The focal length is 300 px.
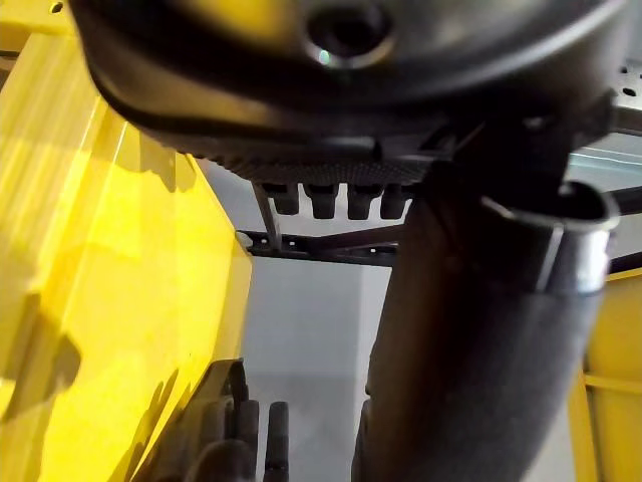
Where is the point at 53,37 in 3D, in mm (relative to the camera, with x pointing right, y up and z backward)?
(-133, 104, -137)

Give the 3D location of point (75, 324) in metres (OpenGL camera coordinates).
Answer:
(-0.117, -0.030, -0.136)

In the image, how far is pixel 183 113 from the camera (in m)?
0.050

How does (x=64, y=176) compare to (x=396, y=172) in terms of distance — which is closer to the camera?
(x=396, y=172)

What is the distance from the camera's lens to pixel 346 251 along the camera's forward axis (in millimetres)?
645

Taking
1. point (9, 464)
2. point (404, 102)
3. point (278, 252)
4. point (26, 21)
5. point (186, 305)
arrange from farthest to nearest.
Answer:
point (278, 252) > point (186, 305) > point (26, 21) > point (9, 464) > point (404, 102)

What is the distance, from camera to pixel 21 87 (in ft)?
0.425

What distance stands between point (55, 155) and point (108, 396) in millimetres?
126

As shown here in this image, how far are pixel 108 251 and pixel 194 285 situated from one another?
13.3 centimetres

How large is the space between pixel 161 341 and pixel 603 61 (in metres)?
0.264

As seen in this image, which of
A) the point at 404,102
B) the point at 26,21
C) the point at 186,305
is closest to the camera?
the point at 404,102

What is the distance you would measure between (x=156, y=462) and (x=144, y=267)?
0.113m

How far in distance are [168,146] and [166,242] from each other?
18.2 cm

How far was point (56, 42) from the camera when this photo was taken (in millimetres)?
137

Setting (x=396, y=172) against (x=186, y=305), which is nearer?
(x=396, y=172)

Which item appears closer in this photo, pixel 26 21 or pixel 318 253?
pixel 26 21

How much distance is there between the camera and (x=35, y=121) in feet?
0.418

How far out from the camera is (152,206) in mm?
194

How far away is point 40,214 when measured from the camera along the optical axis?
0.119m

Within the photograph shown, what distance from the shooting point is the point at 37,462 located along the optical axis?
0.385 ft

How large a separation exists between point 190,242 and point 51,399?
158 millimetres

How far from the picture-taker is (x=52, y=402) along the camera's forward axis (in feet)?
0.411

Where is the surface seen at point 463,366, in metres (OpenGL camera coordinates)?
(0.022, -0.019, -0.052)
